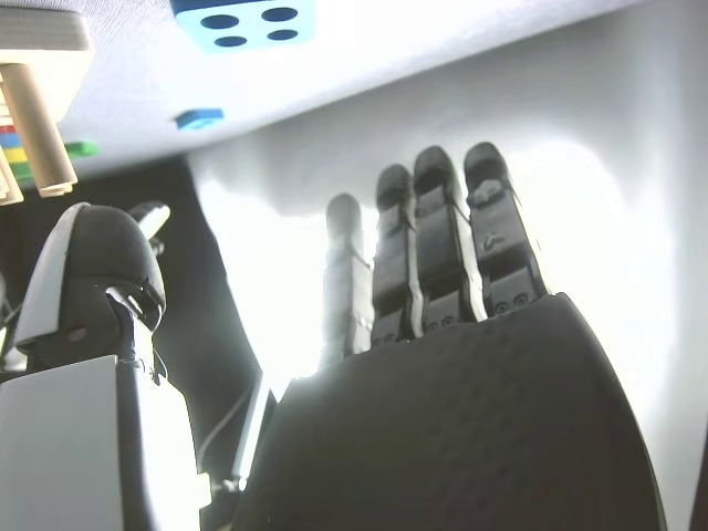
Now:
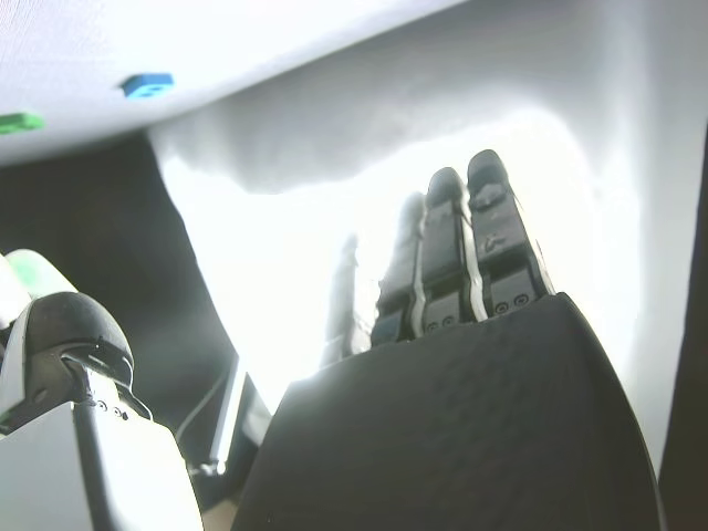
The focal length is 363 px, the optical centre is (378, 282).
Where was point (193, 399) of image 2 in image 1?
[216, 414]
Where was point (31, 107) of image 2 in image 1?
[92, 138]
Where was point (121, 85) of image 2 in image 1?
[175, 119]
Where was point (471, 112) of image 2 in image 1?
[501, 143]
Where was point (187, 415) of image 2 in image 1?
[212, 429]
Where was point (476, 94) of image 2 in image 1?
[506, 127]
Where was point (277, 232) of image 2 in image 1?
[306, 253]
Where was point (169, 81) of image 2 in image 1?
[220, 115]
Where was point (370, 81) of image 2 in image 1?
[402, 113]
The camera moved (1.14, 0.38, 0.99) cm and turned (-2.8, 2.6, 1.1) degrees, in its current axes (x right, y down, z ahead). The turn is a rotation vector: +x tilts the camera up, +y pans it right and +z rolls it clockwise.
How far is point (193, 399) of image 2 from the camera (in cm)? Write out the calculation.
Match in image 1: (216, 414)
Lens distortion: small
Corrected for the turn = (216, 414) rotated by (2.8, -2.6, -1.1) degrees = (201, 400)
Disparity in x = 201 - 193 = 8 px, too small to triangulate
Estimated depth ≈ 65.7 cm
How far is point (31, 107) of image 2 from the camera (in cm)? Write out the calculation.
Match in image 1: (92, 138)
Lens distortion: too large to triangulate
Estimated depth ≈ 25.6 cm
